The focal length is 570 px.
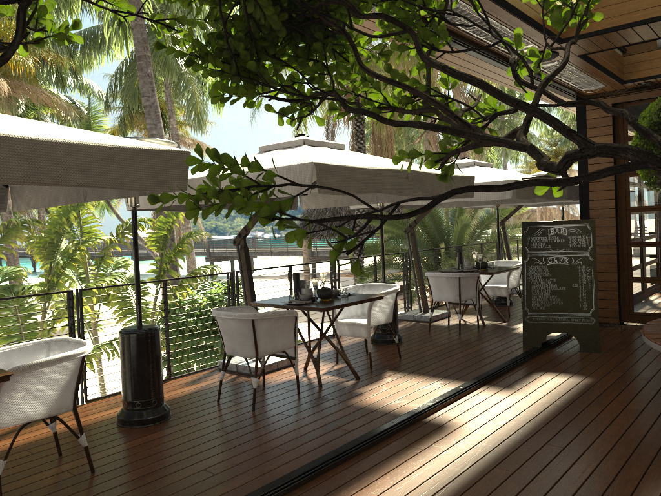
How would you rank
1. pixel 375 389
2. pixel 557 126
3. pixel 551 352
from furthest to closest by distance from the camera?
pixel 551 352 > pixel 375 389 > pixel 557 126

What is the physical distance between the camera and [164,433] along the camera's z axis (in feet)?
13.5

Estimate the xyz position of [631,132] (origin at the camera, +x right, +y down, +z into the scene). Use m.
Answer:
(3.83, -1.33, 7.28)

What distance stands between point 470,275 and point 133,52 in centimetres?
2145

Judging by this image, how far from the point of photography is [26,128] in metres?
2.67

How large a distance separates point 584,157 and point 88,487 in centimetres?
349

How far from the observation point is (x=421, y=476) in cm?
325

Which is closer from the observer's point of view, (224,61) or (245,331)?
(224,61)

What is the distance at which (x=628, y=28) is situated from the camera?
4.74 meters

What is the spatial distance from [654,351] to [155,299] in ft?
28.5

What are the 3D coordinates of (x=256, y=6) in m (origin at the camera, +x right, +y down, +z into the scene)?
(-0.13, -0.41, 1.03)

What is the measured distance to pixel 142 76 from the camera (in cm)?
1243

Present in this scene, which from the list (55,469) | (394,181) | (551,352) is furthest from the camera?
(551,352)

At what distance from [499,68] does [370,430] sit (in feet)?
12.7

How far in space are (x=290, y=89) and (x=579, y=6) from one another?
0.56 meters

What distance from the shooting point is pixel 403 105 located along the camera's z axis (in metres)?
1.05

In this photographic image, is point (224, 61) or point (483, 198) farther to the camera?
point (483, 198)

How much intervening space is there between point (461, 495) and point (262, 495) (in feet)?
3.45

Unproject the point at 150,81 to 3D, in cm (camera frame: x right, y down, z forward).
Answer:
(-393, -340, 1247)

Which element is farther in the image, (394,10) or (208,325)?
(208,325)

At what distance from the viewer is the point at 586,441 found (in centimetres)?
364

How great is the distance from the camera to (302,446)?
12.3 feet

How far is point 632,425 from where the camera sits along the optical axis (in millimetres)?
3879
